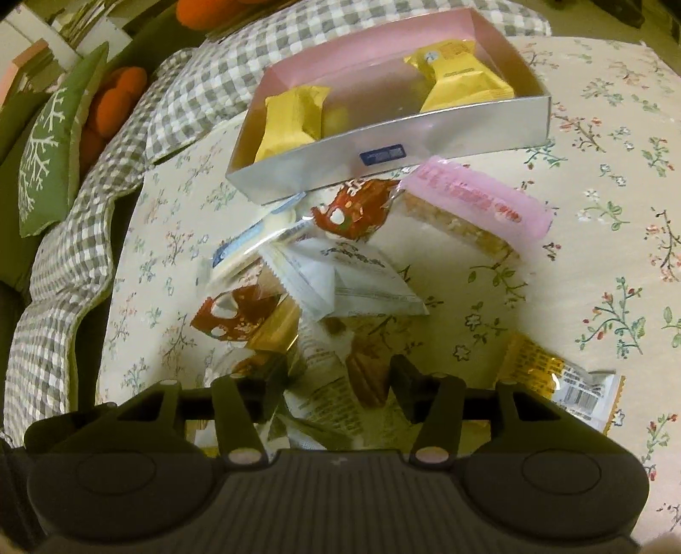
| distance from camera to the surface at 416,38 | 26.1 cm |
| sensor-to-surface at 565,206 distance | 15.7 cm |
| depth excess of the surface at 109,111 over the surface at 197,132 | 5.8 cm |
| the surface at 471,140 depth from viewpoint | 18.5 cm |
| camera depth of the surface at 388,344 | 17.9 cm |
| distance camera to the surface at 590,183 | 15.3 cm |
